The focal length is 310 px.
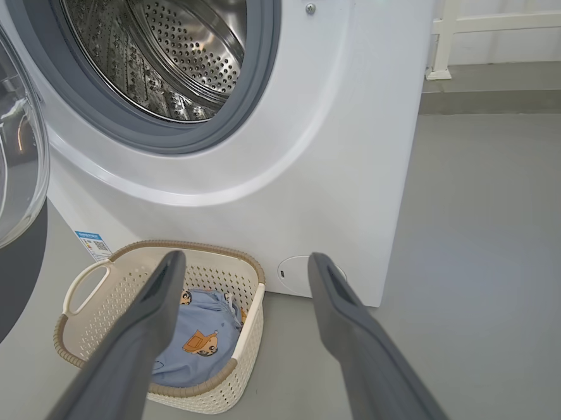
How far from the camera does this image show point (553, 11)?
885mm

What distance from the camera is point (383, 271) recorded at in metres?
0.436

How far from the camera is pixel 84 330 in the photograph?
0.421 meters

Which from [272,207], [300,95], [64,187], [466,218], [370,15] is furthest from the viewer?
[466,218]

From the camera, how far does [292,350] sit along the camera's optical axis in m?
0.475

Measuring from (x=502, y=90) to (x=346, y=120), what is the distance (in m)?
0.860

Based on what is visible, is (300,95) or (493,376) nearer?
(300,95)

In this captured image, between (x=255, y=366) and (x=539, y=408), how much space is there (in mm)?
347

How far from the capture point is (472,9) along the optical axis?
0.924 metres

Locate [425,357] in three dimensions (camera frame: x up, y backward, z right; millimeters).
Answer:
(-201, -454, 195)

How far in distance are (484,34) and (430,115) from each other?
30.8 centimetres

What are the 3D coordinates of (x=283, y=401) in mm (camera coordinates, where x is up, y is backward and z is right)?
(-257, -423, 3)

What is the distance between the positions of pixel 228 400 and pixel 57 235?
66.1cm

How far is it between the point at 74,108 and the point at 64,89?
0.026 metres

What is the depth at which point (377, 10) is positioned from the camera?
0.246 m

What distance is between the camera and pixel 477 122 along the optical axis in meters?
0.935

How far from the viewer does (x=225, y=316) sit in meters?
0.443

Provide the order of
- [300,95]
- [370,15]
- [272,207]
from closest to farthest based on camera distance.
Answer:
1. [370,15]
2. [300,95]
3. [272,207]

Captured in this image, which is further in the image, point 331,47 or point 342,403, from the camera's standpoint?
point 342,403

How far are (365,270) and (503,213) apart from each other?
382 mm

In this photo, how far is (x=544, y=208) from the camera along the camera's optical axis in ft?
2.137

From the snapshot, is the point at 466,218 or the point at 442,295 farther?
the point at 466,218

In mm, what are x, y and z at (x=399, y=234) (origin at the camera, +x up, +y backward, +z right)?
(-47, -629, 221)
